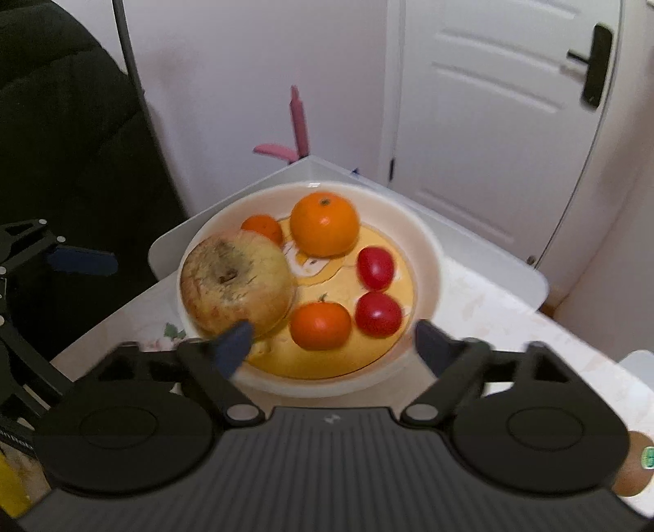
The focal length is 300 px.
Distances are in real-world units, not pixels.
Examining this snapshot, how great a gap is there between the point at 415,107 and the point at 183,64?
85.9 cm

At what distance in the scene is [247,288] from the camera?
0.165m

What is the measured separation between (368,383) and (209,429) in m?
0.120

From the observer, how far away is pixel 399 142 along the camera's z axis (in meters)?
1.213

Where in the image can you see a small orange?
(261, 226)

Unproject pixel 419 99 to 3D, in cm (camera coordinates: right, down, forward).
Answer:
(34.1, -58.1, 103.0)

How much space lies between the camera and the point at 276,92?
76.0cm

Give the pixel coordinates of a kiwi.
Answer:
[631,471]

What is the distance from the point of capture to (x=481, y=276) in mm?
238

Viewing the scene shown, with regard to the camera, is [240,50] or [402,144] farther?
[402,144]

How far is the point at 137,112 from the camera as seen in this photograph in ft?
1.365

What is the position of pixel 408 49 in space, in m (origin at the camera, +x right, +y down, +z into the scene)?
(0.288, -0.750, 0.925)

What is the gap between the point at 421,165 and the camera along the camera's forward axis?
120.3 cm

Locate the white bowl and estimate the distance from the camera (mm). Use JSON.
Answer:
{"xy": [424, 261], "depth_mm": 231}

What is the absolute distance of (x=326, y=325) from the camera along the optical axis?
180mm

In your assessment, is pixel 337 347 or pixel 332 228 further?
pixel 332 228

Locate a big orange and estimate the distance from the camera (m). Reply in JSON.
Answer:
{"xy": [325, 223], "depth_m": 0.232}

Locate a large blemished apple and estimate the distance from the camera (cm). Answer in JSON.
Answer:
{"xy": [236, 282], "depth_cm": 16.6}

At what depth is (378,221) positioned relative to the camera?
27.1 cm

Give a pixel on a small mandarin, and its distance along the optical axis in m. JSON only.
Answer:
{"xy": [321, 325], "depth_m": 0.180}

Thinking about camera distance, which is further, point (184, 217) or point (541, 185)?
point (541, 185)

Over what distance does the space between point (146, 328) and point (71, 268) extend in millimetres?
82

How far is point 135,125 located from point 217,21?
0.333m
